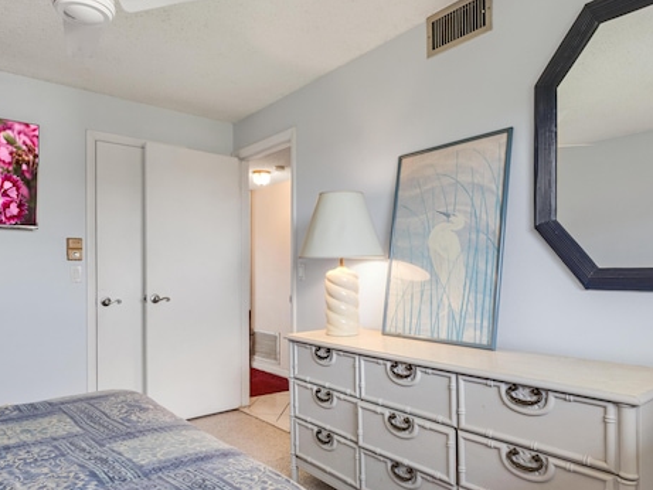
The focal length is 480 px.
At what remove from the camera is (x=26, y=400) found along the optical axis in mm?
3092

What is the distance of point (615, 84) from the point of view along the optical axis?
1.66 metres

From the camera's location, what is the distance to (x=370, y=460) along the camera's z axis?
1.97 m

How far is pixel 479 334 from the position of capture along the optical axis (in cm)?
196

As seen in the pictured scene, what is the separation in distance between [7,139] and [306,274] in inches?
77.3

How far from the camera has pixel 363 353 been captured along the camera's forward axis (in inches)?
78.1

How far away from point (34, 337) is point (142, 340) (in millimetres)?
658

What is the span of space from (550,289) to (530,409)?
0.58 m

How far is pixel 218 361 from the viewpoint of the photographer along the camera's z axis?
3.77 metres

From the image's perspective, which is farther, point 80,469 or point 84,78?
point 84,78

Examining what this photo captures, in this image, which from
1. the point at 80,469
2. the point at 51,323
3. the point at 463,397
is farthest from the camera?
the point at 51,323

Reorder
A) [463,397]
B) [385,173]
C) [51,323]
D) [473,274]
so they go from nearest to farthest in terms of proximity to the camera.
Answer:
1. [463,397]
2. [473,274]
3. [385,173]
4. [51,323]

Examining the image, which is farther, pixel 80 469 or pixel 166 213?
pixel 166 213

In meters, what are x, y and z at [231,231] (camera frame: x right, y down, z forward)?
(-0.74, -0.10, 3.92)

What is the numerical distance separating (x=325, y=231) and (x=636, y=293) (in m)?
1.35

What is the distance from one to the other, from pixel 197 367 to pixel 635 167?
3124mm

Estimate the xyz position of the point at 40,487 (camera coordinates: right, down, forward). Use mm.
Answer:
(-633, 543, 1098)

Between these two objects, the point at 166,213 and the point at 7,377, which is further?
the point at 166,213

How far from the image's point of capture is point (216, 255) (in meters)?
3.82

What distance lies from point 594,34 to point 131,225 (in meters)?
3.08

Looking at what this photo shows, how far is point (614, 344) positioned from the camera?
1.60 metres

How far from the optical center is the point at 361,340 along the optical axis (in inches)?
87.9

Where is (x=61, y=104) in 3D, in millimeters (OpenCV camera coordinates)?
(-1716, -909, 3391)
